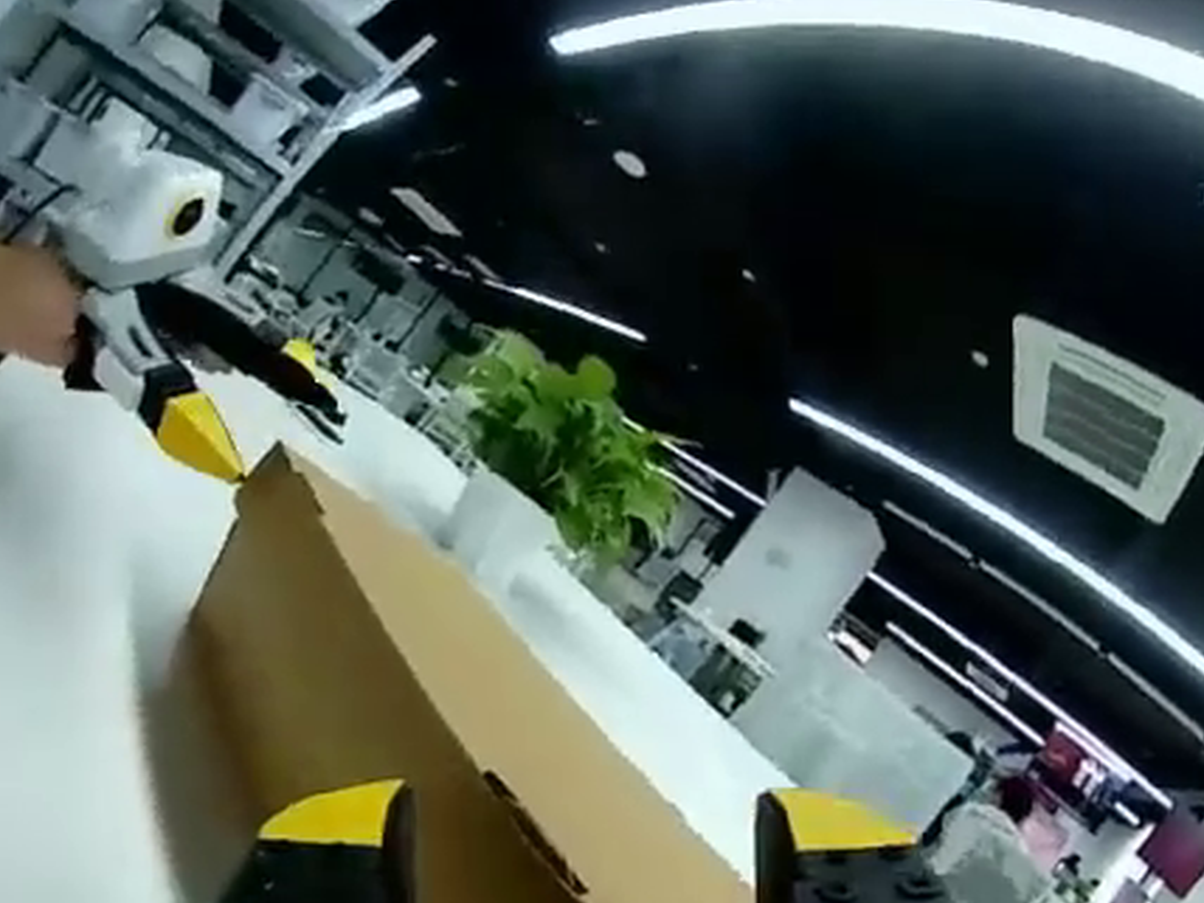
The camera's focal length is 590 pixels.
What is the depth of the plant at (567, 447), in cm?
79.0
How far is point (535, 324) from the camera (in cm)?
539.5
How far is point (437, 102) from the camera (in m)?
3.481
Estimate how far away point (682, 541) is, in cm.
580.2
